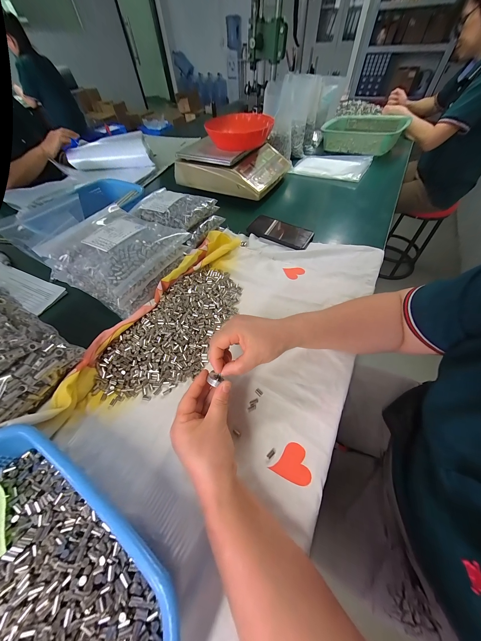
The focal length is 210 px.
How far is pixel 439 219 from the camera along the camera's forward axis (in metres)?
1.142

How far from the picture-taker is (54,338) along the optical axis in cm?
27.8

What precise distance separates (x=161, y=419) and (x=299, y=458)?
19.5 centimetres

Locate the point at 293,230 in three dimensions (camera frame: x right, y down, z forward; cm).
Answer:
(13.6, -23.1, 53.2)

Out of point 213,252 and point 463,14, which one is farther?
point 463,14

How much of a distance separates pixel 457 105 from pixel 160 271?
1207mm

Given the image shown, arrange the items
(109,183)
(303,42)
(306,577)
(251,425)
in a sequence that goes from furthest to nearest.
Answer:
(303,42), (109,183), (251,425), (306,577)

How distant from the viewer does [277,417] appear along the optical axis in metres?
0.289

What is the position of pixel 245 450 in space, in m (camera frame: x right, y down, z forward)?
(0.006, 0.169, 0.269)

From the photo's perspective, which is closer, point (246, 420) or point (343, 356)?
point (246, 420)

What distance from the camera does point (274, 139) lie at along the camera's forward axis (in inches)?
29.28

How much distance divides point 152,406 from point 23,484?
0.486 ft

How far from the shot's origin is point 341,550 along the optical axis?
0.298 m

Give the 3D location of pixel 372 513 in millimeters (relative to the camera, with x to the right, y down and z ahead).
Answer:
(204, 299, 319)

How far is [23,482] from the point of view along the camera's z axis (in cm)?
23.4

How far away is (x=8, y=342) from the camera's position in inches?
9.54

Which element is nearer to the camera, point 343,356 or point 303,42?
point 343,356

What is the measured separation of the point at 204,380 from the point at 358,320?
0.736 ft

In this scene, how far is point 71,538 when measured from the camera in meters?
0.201

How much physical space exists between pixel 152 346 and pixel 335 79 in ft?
3.966

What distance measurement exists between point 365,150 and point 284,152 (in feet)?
1.014

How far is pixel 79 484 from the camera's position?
0.202 m

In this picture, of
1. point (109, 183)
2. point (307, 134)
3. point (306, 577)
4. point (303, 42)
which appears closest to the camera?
point (306, 577)
